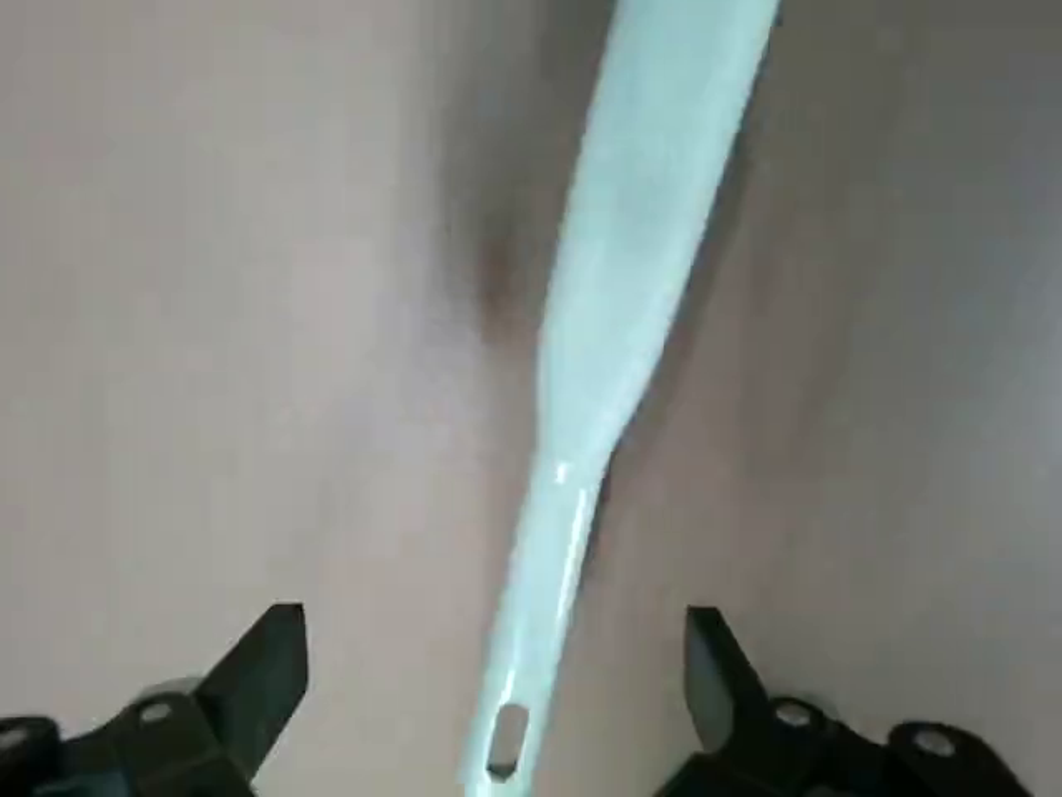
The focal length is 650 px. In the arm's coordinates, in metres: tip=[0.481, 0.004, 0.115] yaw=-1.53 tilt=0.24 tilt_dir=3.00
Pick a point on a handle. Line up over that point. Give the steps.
Handle: at (566, 498)
Going straight down, the gripper lands at: (521, 487)
Offset right in the image: about 0.015 m
Offset up in the image: about 0.000 m
Image right, in the arm's axes = (cos(yaw), sin(yaw)) = (cos(-1.53), sin(-1.53)) = (0.041, -0.999)
Image up, in the arm's axes = (-sin(yaw), cos(yaw)) = (0.999, 0.041)
Move = offset right * image right + offset up * image up = 0.015 * (0.041, -0.999) + 0.000 * (0.999, 0.041) = (0.001, -0.015) m
Goal = tip + move = (0.481, 0.004) + (0.001, -0.015) = (0.482, -0.011) m
Length of the move = sqrt(0.001^2 + (-0.015)^2) = 0.015 m
Lined up already (within 0.02 m)? 0.015 < 0.02, so yes
